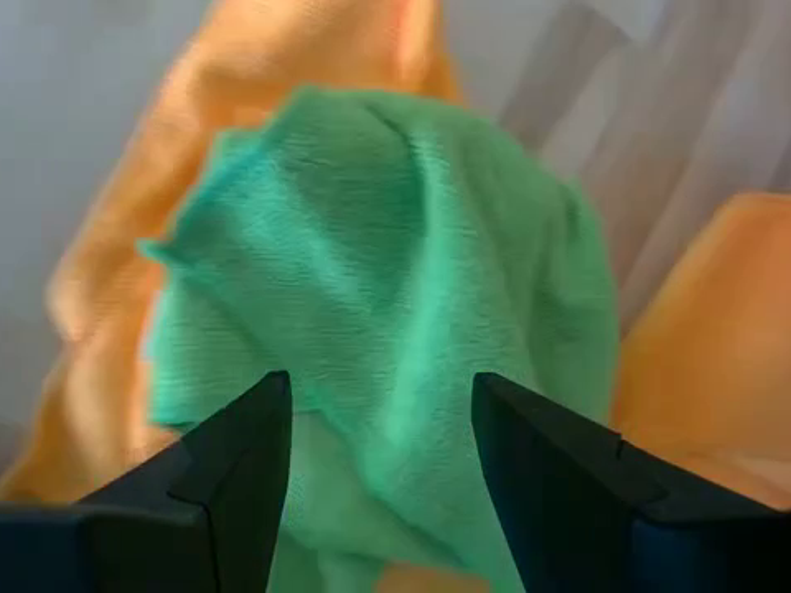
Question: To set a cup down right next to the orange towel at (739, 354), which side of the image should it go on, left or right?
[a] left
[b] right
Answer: [b] right

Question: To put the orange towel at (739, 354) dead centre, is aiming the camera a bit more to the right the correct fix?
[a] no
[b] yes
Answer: [b] yes

